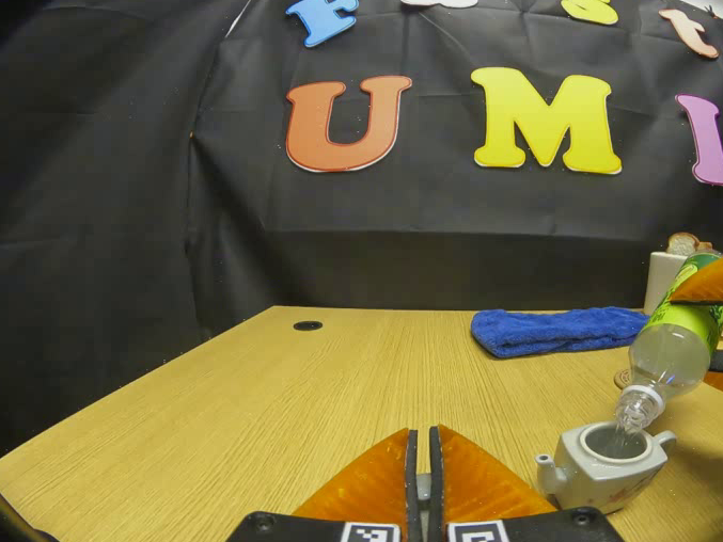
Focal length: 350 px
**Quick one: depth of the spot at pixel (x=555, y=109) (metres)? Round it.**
0.57 metres

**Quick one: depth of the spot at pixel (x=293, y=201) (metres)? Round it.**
0.74 metres

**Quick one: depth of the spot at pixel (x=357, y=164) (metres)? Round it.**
0.70 metres

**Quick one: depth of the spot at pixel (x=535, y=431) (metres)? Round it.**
0.23 metres

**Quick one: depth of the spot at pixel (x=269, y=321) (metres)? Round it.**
0.64 metres

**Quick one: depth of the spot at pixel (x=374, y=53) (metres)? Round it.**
0.68 metres

